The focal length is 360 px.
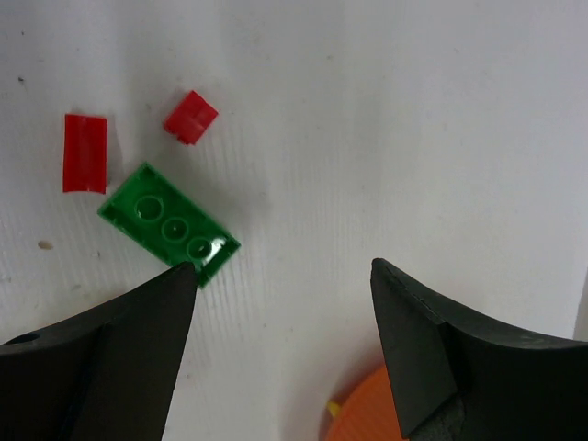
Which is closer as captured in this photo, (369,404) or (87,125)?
(87,125)

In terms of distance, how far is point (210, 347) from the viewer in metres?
0.21

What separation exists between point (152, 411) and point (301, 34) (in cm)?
18.5

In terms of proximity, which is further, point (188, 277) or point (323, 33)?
point (323, 33)

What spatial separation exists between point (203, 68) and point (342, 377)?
227 mm

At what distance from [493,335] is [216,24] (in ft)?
0.57

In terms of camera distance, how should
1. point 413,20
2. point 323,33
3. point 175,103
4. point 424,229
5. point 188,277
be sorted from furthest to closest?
point 424,229 > point 413,20 > point 323,33 > point 175,103 > point 188,277

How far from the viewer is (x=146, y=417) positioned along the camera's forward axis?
10.0 cm

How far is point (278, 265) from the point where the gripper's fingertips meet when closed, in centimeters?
7.4

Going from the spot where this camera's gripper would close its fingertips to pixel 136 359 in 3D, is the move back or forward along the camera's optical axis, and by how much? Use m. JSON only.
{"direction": "back", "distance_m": 0.055}

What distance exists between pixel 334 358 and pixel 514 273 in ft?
0.66

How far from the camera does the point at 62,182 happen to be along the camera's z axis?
0.15m

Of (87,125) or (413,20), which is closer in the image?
(87,125)

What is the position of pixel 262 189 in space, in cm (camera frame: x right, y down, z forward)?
(-1.9, -1.9, 20.5)

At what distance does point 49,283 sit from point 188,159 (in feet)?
0.29

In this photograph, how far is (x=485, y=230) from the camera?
30.5 centimetres

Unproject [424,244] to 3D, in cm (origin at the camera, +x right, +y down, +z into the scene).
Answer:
(9.8, 1.7, 27.6)

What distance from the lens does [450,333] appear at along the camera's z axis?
0.08 metres

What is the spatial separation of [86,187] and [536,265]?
39.0cm

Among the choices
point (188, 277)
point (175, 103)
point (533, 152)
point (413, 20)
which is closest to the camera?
point (188, 277)

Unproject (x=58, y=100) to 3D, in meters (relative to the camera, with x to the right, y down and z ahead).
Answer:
(-0.101, -0.052, 0.153)

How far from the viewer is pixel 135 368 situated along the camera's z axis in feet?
0.31

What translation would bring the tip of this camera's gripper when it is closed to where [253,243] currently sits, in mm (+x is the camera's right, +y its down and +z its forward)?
(-20, -7, 62)

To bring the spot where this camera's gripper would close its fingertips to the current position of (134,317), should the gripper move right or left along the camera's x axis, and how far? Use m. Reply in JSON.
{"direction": "left", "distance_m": 0.037}

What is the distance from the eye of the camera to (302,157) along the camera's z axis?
212 millimetres

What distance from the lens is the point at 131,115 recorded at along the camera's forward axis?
0.17 m

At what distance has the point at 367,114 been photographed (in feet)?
0.73
